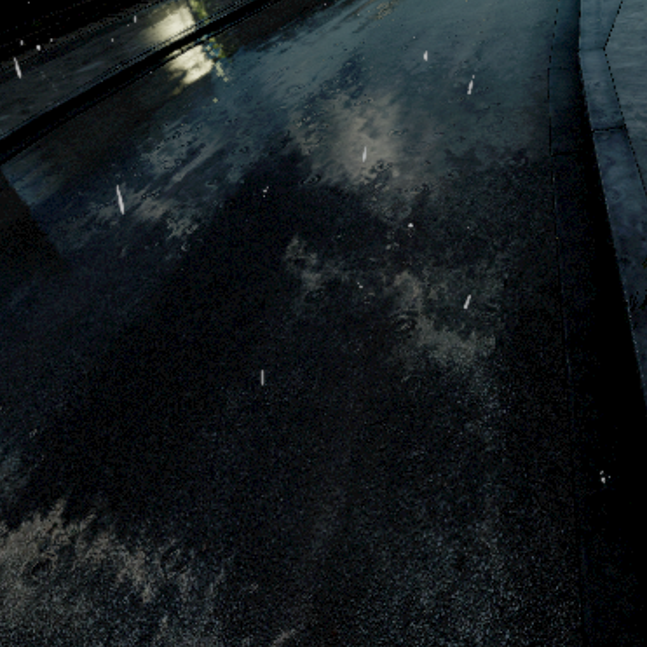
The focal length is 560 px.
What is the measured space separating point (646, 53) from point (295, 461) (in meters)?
6.76

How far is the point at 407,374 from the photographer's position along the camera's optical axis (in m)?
4.14

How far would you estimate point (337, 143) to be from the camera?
7.89m

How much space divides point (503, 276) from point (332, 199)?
8.68 feet

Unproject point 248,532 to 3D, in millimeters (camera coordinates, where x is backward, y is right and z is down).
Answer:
(-3514, -455, 1298)

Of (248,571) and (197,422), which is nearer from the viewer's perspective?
(248,571)

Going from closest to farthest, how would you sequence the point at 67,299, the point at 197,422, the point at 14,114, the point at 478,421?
the point at 478,421 < the point at 197,422 < the point at 67,299 < the point at 14,114

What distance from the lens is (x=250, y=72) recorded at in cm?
1224

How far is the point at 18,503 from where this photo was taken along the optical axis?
429cm

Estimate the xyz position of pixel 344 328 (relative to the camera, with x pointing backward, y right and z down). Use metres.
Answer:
(-4.75, 0.19, 0.04)

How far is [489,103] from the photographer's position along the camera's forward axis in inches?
297

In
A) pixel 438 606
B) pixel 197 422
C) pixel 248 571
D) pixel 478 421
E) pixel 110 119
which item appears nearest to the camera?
pixel 438 606

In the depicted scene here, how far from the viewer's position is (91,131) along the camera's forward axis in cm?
1191

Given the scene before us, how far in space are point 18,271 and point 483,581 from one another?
22.8ft

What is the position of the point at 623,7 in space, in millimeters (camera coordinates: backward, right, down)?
(-8254, 4629, -4863)

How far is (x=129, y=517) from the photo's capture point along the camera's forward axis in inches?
153

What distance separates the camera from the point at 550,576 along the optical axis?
2.78 m

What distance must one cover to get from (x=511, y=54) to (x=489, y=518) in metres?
8.12

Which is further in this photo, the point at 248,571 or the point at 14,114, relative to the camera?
the point at 14,114

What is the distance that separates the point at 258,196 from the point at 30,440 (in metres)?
3.92

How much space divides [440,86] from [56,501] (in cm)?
760

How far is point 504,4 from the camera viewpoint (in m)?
11.1

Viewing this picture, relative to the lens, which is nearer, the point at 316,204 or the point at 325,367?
the point at 325,367
